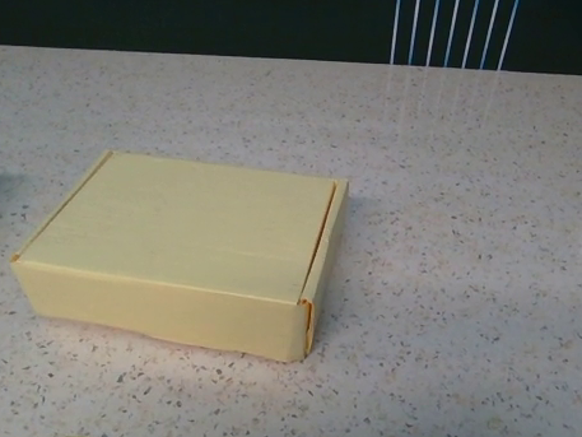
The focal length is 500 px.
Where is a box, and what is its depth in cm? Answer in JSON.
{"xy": [186, 252], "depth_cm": 24.6}
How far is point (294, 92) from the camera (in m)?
0.458
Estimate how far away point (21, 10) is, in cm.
48.3
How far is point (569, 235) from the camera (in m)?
0.335
